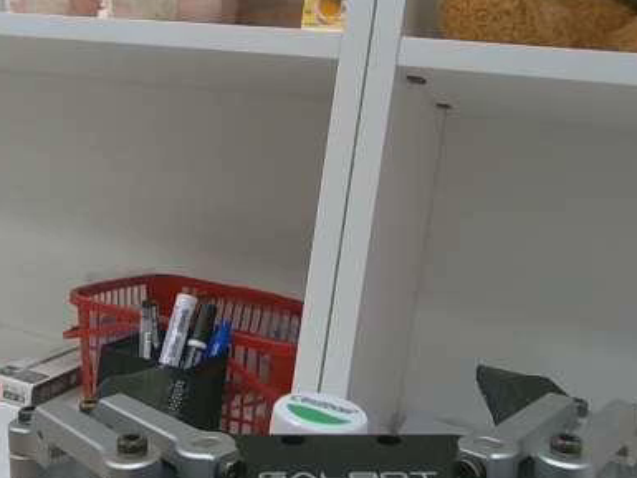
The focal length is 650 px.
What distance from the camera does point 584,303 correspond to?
609 millimetres

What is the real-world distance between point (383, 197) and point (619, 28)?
0.21 meters

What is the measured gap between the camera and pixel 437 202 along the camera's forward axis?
647mm

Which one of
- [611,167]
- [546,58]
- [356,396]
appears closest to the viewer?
[546,58]

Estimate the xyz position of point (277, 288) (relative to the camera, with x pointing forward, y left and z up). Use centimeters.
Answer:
(70.1, 4.5, -5.4)

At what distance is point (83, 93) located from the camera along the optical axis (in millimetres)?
765

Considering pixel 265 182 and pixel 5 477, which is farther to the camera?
pixel 265 182

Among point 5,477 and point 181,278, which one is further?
point 181,278

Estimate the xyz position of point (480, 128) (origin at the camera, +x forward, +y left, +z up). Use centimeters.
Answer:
(62.8, -15.5, 10.7)

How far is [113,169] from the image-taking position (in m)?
0.76

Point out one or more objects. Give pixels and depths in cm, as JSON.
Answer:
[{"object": "pens", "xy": [201, 328], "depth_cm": 50.2}]

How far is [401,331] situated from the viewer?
609 mm

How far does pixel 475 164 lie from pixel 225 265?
0.29m

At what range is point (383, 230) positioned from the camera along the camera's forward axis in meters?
0.45

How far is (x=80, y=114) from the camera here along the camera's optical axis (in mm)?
767

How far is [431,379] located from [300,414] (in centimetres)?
47.2

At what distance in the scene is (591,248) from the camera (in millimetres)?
605

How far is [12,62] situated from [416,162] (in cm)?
45.9
